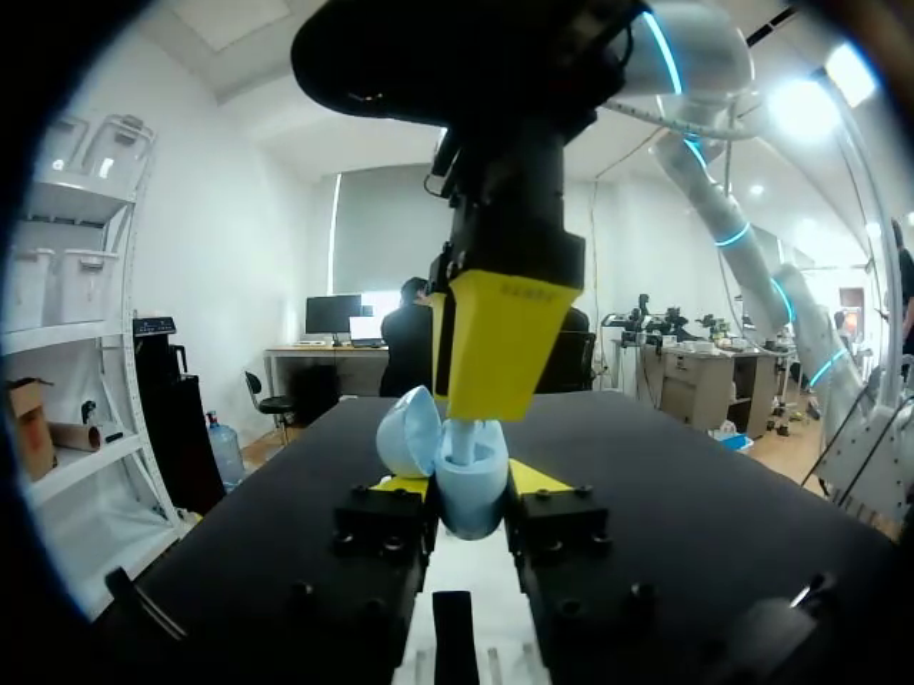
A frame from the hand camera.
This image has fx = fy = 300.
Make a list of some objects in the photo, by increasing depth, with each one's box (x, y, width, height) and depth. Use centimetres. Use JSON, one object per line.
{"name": "black office chair", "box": [244, 371, 50, 74], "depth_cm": 155.9}
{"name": "black office chair", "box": [536, 331, 60, 63], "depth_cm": 172.8}
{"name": "laptop", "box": [348, 317, 36, 31], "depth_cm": 221.4}
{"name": "black computer monitor", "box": [306, 294, 55, 40], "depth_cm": 236.8}
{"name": "gray desk", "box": [264, 345, 124, 52], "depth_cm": 256.7}

